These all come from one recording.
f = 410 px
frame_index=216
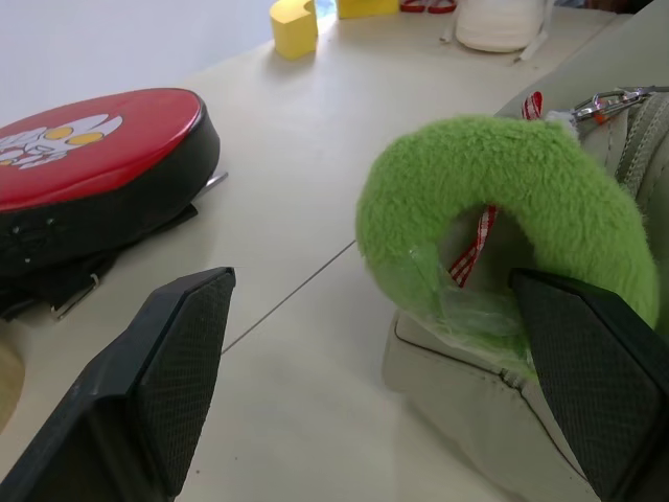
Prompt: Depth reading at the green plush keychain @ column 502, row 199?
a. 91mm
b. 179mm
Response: a. 91mm

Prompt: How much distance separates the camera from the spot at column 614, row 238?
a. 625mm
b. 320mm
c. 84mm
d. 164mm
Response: c. 84mm

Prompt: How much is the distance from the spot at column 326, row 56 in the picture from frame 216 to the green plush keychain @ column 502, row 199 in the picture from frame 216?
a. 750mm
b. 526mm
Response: b. 526mm

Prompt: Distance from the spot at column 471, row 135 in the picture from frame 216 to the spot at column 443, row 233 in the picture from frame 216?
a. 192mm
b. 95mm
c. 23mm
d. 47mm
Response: c. 23mm

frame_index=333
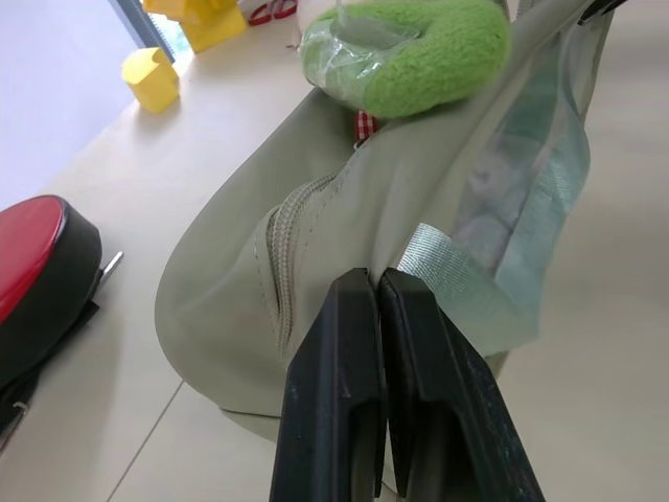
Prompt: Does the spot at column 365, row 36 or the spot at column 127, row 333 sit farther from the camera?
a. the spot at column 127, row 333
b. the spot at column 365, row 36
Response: a. the spot at column 127, row 333

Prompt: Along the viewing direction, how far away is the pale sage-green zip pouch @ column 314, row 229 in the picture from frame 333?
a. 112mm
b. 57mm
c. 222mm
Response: a. 112mm

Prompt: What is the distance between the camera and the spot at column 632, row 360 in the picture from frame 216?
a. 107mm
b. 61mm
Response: b. 61mm

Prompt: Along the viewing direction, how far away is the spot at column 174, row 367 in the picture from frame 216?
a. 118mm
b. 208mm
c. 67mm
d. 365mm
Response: c. 67mm

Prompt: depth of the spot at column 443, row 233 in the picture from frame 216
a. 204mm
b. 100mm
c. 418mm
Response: b. 100mm

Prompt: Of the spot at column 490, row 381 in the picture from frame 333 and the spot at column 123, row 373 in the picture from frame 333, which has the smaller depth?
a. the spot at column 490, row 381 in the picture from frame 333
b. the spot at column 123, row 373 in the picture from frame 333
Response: a. the spot at column 490, row 381 in the picture from frame 333

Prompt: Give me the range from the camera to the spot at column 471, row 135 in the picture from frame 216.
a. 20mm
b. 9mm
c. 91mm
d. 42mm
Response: c. 91mm

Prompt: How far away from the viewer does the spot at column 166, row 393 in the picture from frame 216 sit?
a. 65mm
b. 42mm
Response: a. 65mm

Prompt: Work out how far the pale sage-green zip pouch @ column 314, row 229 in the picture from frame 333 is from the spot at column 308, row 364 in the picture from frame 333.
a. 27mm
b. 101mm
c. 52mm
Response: c. 52mm

